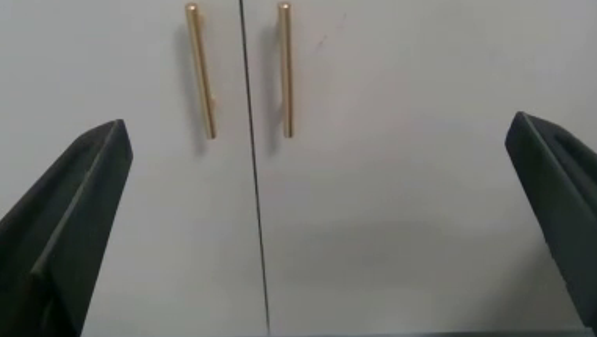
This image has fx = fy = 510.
What is the distance between the camera and the cupboard doors at pixel <238, 151>?
A: 79.9 cm
B: 53.4 cm
C: 35.7 cm
Answer: B
Say how far the cupboard doors at pixel <238, 151> is from the point at <49, 82>.
A: 31.9 cm
B: 19.3 cm
Answer: B
I want to know how far the point at <320, 141> is from the camera.
A: 32.1 cm
B: 53.1 cm
Answer: B
Could you estimate how far the point at <519, 292> is from the camera?
A: 206.9 cm
B: 124.4 cm
C: 44.9 cm
D: 74.8 cm
Answer: D
Depth to the point at <160, 126>, please.
A: 27.1 cm
B: 14.5 cm
C: 7.7 cm
D: 50.6 cm
Answer: D
the point at <503, 264> or the point at <49, 82> nearer to camera
A: the point at <503, 264>
B: the point at <49, 82>
Answer: B
